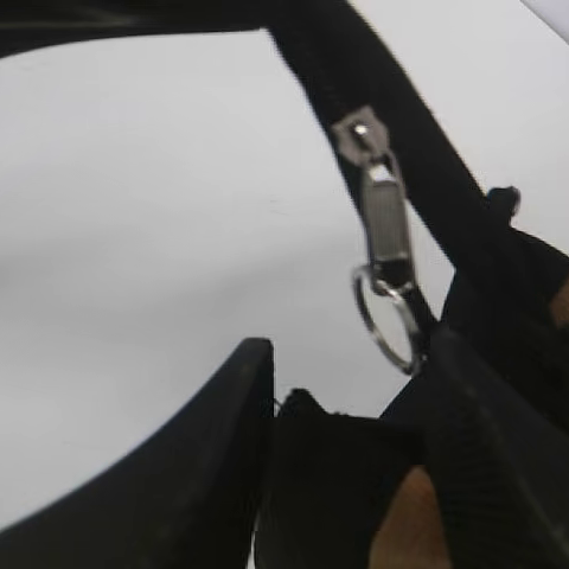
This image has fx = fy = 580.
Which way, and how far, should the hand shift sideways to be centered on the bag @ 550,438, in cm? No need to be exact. Right: 3 cm.
